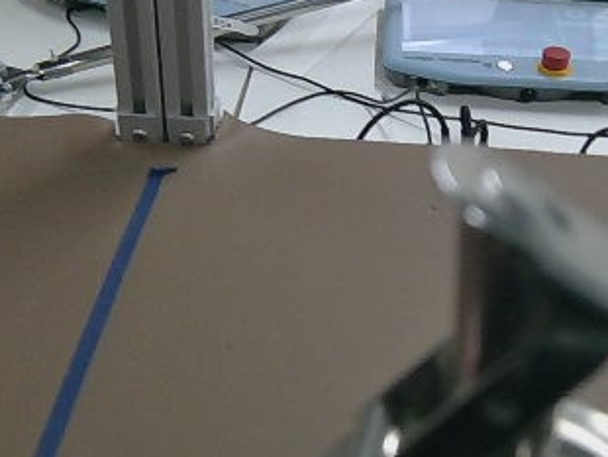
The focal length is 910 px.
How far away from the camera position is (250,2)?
102.2 cm

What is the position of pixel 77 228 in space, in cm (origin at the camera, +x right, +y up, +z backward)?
(-13.7, 0.0, -57.0)

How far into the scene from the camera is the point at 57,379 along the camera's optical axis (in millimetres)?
475

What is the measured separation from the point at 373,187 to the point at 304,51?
41.3cm

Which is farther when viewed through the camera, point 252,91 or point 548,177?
point 252,91

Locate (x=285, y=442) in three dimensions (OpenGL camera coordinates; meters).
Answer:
(-0.008, -0.102, -0.442)

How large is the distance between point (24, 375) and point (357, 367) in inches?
6.62

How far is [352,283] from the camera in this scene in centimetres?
53.3

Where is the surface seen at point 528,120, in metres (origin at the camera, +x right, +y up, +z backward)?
(0.218, 0.105, -0.864)

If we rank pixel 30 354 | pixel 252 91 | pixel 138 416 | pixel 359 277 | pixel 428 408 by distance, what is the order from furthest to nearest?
pixel 252 91 → pixel 359 277 → pixel 30 354 → pixel 138 416 → pixel 428 408

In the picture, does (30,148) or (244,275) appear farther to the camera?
(30,148)

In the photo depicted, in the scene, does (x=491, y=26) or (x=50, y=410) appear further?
(x=491, y=26)

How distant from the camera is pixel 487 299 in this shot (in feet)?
0.60

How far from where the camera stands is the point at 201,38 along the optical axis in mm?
587

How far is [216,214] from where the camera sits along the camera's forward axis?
582 millimetres

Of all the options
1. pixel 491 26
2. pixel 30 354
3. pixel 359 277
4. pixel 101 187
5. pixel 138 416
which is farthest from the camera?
pixel 491 26

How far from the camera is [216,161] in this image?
628 mm

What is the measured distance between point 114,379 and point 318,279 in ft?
0.42

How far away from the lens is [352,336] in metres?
0.50

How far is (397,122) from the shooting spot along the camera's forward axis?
844mm

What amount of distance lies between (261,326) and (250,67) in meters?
0.50

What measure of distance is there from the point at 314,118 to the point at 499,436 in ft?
2.30

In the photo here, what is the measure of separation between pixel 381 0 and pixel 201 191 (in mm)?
580
